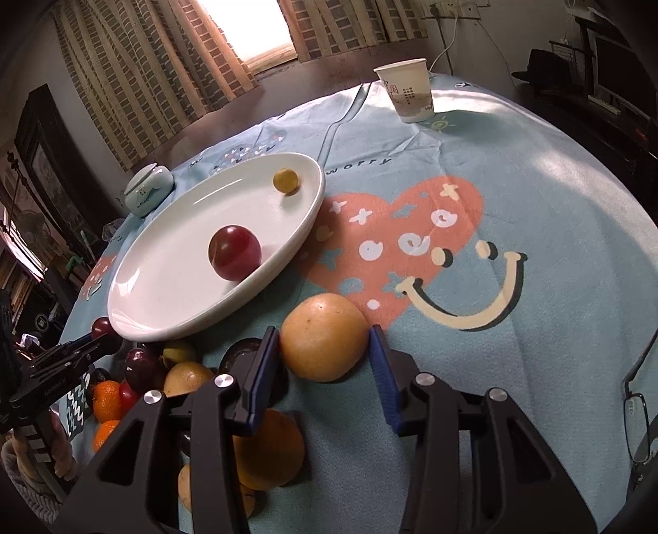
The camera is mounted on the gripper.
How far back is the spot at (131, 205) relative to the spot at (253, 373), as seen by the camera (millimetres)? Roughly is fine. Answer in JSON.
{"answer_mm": 364}
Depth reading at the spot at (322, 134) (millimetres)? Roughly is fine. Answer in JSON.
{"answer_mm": 327}
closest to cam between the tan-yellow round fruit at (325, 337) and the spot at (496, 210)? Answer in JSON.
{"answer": "tan-yellow round fruit at (325, 337)"}
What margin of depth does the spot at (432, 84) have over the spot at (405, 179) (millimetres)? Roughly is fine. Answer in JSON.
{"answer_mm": 154}
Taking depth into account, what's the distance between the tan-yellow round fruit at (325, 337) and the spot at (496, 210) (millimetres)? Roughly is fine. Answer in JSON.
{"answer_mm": 142}
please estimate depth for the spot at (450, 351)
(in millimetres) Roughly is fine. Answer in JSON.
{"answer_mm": 107}
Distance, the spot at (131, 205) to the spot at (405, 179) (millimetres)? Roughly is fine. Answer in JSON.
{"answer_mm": 576}
